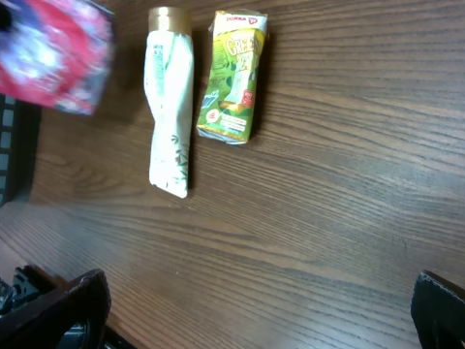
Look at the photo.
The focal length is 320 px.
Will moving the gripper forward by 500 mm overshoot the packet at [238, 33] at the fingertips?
Yes.
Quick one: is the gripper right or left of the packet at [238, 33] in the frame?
Right.
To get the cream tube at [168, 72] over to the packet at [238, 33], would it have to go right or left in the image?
Right.
